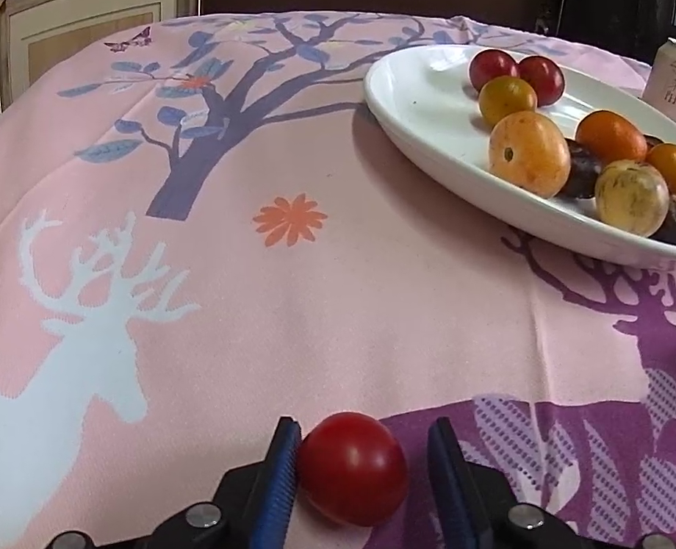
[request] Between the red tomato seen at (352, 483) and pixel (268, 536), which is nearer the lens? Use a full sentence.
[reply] Checking pixel (268, 536) against the red tomato seen at (352, 483), the one with less depth is pixel (268, 536).
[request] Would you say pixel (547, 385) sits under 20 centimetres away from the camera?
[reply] yep
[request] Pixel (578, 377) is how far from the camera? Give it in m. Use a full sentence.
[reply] Pixel (578, 377) lies at roughly 0.149 metres from the camera.
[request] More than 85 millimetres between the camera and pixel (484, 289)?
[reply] yep
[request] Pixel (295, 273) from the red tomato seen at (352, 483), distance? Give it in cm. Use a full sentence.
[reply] The 3D distance between pixel (295, 273) and the red tomato seen at (352, 483) comes to 9.9 centimetres.
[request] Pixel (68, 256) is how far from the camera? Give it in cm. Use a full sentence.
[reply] Seen from the camera, pixel (68, 256) lies at a depth of 18.4 centimetres.
